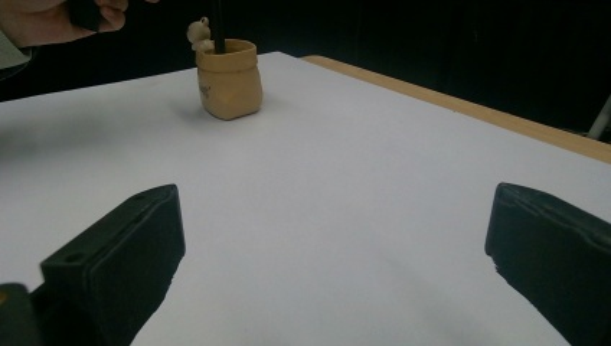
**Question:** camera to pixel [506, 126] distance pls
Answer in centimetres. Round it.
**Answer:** 40cm

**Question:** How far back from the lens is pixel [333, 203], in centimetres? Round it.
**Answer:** 25cm

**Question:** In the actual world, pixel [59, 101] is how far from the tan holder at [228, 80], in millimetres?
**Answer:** 260mm

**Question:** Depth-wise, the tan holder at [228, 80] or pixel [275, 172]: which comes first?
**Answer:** pixel [275, 172]

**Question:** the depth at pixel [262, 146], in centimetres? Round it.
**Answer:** 33cm

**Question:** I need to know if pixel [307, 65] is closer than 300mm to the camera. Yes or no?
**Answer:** no

